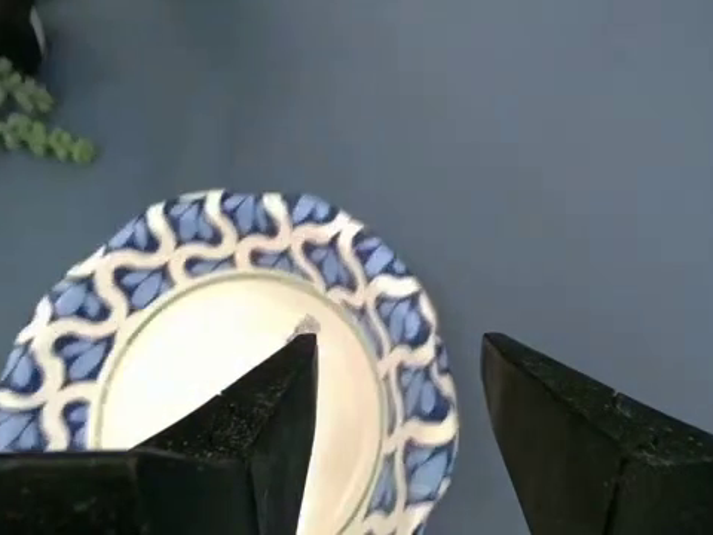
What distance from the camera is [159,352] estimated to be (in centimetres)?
23.1

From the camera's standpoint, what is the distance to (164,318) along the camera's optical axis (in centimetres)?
22.9

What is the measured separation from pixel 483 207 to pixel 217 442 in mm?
222

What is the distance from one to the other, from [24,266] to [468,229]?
0.846 ft

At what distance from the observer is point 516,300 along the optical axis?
0.24 metres

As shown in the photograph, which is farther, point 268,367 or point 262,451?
point 268,367

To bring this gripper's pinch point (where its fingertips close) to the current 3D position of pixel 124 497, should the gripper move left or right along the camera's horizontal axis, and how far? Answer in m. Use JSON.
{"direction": "left", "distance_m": 0.027}

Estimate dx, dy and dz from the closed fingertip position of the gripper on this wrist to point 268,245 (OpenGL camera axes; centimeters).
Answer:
(-4.9, 3.0, -10.3)

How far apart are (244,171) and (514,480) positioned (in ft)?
0.78

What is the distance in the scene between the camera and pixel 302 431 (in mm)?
86

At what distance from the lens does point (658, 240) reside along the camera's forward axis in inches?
9.40

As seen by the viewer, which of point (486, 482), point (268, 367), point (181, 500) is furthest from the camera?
point (486, 482)

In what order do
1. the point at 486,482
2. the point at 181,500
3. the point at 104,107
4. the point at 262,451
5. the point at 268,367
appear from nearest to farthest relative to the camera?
the point at 181,500, the point at 262,451, the point at 268,367, the point at 486,482, the point at 104,107

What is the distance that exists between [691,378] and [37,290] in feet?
1.13

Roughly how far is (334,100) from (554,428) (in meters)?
0.26

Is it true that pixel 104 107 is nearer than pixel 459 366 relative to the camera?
No

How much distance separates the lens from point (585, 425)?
66mm

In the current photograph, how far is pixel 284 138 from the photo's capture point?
28.6 centimetres

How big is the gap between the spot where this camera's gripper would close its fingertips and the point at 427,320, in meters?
0.07

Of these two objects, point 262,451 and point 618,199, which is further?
point 618,199

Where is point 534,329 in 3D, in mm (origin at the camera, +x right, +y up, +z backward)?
(86, -30, -231)

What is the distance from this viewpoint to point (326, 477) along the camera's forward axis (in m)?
0.20

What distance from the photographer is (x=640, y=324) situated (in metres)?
0.23

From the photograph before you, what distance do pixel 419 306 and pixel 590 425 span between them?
0.12 m

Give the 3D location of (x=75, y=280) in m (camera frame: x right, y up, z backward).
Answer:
(-0.122, -0.005, -0.206)

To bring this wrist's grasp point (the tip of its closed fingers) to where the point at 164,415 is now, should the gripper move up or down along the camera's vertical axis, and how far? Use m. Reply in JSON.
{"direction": "down", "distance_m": 0.049}

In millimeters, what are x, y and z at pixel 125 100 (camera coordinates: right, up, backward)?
(-150, 108, -311)
